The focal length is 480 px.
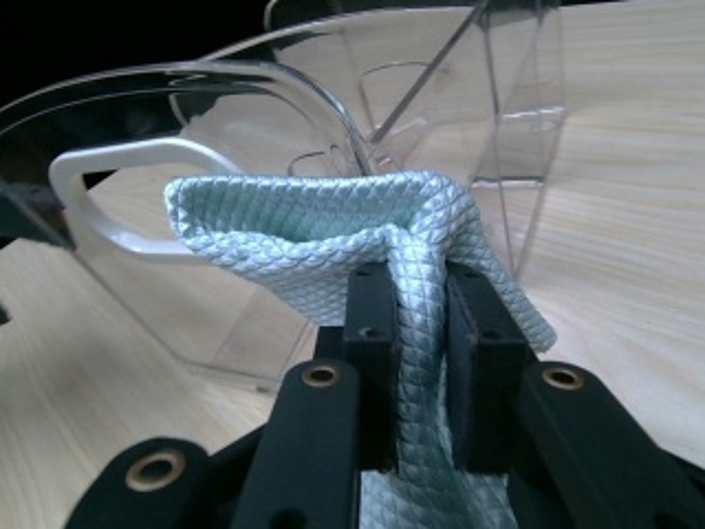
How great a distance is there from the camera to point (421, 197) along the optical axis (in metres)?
0.108

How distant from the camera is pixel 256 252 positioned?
4.38 inches

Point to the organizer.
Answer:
(230, 100)

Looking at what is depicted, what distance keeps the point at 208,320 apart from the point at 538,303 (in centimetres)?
18.1

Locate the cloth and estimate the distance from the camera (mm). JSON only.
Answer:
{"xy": [340, 225], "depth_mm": 115}

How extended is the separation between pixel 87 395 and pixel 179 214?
0.210 m

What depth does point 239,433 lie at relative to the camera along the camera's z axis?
216 millimetres

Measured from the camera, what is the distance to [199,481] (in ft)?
0.175

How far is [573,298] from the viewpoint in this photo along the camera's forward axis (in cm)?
20.5

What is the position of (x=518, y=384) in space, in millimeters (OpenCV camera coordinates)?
(25, 18, 72)

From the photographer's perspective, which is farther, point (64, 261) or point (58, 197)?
point (64, 261)

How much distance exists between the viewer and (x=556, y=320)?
20.0 cm

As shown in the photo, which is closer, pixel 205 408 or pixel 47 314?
pixel 205 408

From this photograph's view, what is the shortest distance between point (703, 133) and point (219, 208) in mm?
266

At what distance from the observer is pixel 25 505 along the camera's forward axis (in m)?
0.228

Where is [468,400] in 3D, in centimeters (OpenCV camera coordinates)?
(1.8, 2.1, 7.4)

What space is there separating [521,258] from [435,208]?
0.141m

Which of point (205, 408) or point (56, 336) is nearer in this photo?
point (205, 408)

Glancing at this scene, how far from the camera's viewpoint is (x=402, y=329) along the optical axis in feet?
0.299
